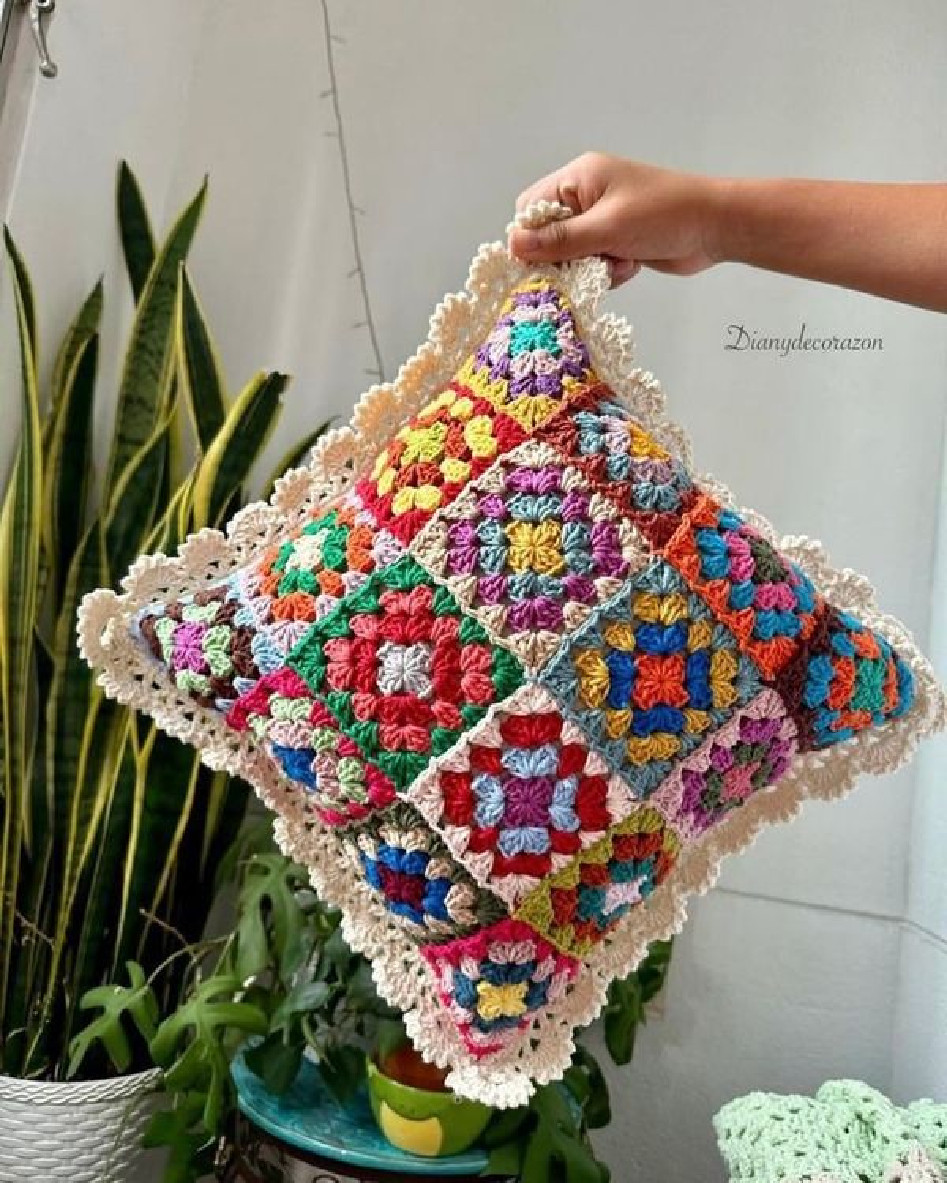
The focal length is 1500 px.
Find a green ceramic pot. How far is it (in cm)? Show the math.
Pixel: (423, 1115)
Edge pixels: (368, 1095), (479, 1136)
Apparent size = sqrt((479 - 368)**2 + (1136 - 1095)**2) = 118 px
Actual size ~ 12.0 cm
Distance from the camera = focal length * actual size / apparent size = 1500 * 12.0 / 118 = 152.5 cm
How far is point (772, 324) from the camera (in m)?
1.98
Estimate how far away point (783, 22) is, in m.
2.04
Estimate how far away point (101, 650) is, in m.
1.35
